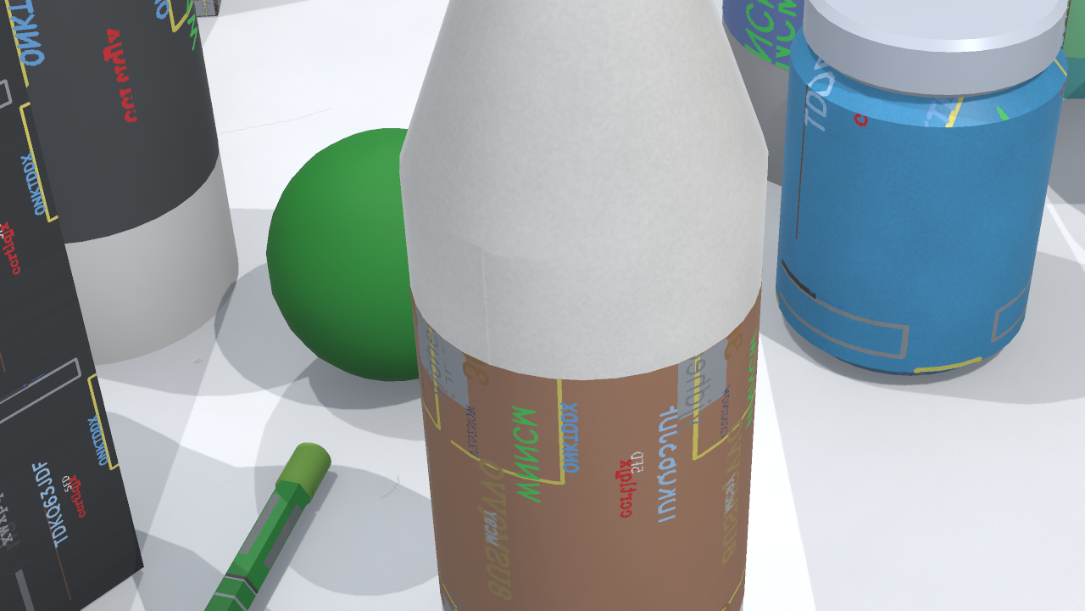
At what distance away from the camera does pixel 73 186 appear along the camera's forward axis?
427 millimetres

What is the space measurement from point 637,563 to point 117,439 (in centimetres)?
18.8

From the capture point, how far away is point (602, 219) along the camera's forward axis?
0.834ft

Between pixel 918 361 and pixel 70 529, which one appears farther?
pixel 918 361

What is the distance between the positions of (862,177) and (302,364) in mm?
155

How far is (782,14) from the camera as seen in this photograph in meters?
0.485

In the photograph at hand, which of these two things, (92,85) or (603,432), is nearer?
(603,432)

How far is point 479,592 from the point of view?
31.1cm

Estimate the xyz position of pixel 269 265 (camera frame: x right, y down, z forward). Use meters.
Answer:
(-0.068, -0.010, 0.430)

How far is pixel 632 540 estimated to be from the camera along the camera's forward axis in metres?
0.293

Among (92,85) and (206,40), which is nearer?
(92,85)

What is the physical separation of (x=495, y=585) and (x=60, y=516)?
0.384ft

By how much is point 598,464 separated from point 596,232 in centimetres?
4.5

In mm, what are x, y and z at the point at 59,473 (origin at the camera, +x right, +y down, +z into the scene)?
(-103, 36, 368)

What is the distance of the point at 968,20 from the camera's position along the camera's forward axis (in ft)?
1.286

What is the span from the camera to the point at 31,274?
1.117ft

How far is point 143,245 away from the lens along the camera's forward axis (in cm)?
44.5
